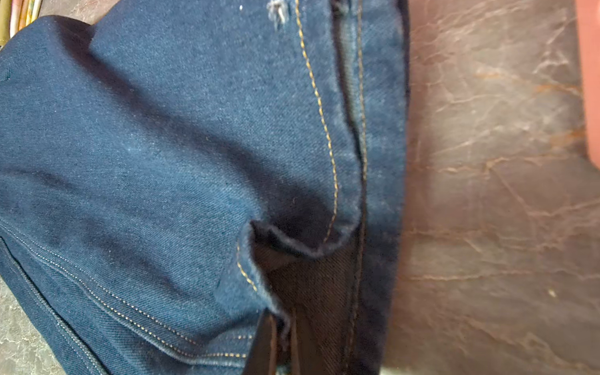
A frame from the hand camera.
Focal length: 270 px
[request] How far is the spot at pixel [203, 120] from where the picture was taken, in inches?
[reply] The z-distance from the camera to the spot at pixel [203, 120] is 4.7 in.
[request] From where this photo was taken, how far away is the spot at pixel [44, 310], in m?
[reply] The distance from the camera to the spot at pixel [44, 310] is 0.212 m.
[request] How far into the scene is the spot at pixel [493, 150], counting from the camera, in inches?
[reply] The spot at pixel [493, 150] lies at roughly 4.5 in from the camera.
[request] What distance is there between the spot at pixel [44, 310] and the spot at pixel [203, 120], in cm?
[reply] The direct distance between the spot at pixel [44, 310] and the spot at pixel [203, 120] works out to 22.8 cm.
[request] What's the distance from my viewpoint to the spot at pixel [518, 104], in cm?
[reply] The distance from the camera to the spot at pixel [518, 104] is 11.2 cm.
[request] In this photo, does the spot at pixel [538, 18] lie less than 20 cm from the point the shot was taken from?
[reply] yes
